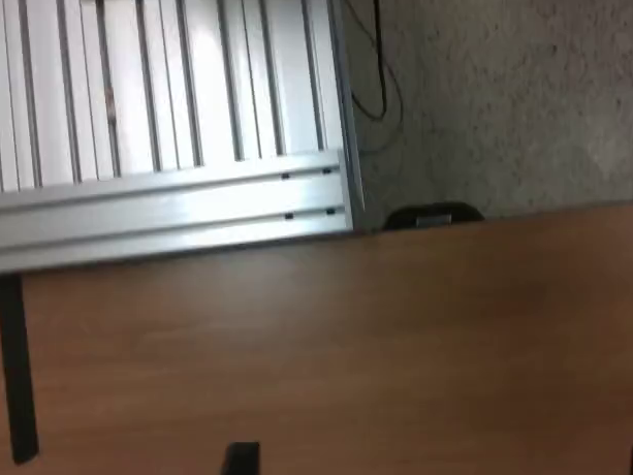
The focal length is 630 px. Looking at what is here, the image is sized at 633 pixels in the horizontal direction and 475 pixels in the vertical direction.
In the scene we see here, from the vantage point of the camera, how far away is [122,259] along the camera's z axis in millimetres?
471

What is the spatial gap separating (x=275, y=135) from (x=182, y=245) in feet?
0.34

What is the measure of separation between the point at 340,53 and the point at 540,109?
0.81 meters

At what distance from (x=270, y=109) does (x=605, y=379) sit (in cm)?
31.5

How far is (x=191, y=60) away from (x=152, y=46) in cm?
3.1

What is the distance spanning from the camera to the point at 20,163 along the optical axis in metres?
0.47

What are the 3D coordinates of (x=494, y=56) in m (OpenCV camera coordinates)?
(0.333, -0.341, 1.198)

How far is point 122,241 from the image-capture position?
453 mm

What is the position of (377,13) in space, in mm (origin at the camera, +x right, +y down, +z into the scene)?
(97, -358, 1016)

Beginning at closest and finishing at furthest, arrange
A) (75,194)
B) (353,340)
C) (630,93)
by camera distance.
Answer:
1. (75,194)
2. (353,340)
3. (630,93)

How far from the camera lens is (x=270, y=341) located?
0.50 meters

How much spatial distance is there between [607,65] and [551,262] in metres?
0.85

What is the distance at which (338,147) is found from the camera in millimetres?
443

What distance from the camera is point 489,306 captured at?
0.48 m

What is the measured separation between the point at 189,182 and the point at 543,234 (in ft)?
0.87

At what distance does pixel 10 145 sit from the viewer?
0.47 meters

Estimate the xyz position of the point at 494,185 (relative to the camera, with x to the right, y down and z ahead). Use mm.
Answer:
(333, -98, 1190)

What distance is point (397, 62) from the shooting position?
1217 millimetres

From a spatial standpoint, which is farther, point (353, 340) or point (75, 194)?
point (353, 340)

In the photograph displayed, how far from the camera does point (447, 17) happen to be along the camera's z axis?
1210mm

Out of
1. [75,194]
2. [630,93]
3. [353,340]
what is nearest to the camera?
[75,194]

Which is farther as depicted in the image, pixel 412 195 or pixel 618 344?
pixel 412 195
